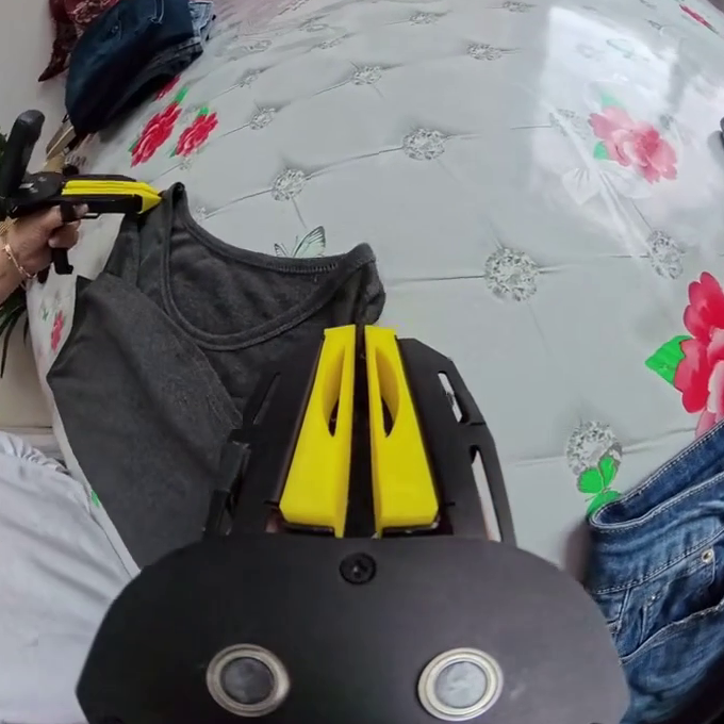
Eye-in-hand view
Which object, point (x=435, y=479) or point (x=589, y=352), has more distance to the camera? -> point (x=589, y=352)
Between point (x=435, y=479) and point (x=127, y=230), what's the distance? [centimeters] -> 41.5 cm
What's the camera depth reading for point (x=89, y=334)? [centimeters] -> 27.7 cm
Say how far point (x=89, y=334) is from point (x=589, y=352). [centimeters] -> 48.8 cm
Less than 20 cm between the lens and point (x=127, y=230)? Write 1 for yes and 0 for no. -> 0
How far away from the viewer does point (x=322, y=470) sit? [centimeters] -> 6.9 cm
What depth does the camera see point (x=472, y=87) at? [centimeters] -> 17.4 cm
